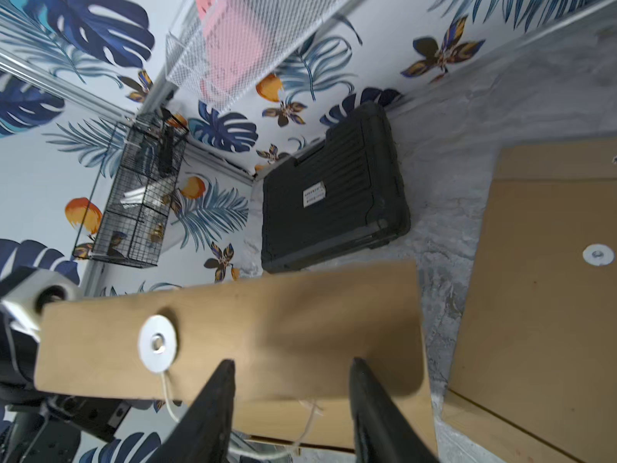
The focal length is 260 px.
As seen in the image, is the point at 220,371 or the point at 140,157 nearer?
the point at 220,371

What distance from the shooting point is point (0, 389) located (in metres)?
0.232

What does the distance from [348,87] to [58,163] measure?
70.6 centimetres

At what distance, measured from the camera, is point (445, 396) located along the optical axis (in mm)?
392

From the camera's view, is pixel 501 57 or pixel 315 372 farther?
pixel 501 57

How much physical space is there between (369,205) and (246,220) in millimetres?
608

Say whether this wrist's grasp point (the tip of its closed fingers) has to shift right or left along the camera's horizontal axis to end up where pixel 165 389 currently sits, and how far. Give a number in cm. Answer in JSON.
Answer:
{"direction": "left", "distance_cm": 6.8}

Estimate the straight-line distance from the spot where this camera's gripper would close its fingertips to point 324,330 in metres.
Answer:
0.021

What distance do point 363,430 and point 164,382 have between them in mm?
103

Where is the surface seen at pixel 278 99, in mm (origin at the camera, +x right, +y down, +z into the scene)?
(-77, -309, 639)

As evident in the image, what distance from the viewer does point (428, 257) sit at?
459 millimetres

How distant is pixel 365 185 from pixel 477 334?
277 millimetres

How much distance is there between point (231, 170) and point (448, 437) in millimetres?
863

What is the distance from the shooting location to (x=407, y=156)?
1.767ft

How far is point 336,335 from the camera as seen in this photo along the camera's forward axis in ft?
0.353

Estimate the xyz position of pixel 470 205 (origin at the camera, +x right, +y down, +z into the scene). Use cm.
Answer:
(26.2, -4.0, 43.6)

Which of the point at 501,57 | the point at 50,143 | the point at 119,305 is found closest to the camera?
the point at 119,305

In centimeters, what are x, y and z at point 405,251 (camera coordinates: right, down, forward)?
(17.7, 3.4, 48.8)

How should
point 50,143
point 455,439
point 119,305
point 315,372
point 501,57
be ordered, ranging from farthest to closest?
1. point 50,143
2. point 501,57
3. point 455,439
4. point 119,305
5. point 315,372

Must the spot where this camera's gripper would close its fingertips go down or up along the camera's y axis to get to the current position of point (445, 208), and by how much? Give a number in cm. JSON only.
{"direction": "up", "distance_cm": 8.7}

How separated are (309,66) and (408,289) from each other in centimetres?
56.8

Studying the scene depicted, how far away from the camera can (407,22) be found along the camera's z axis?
459 mm

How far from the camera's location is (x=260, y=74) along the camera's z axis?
1.282 ft

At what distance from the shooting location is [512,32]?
0.464m

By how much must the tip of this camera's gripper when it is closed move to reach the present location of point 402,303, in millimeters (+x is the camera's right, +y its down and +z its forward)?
(41, -23, 6)

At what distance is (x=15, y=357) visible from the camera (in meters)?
0.234

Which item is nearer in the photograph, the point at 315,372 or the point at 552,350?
the point at 315,372
